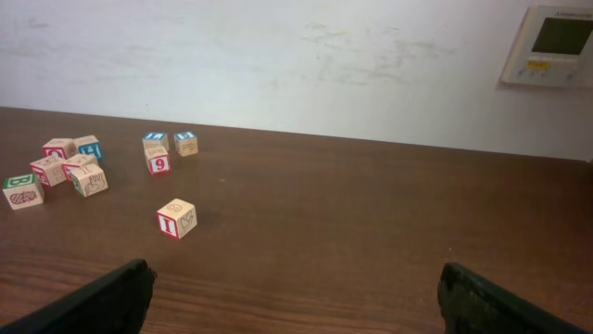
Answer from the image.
Query: To set a sponge in the same half of the image as the green block at (17,181), should the robot put it in the left or right half?
Result: Left
Query: Which of the beige block at (176,214) or the green block at (17,181) does not have the other one to its left, from the camera's view?
Result: The green block
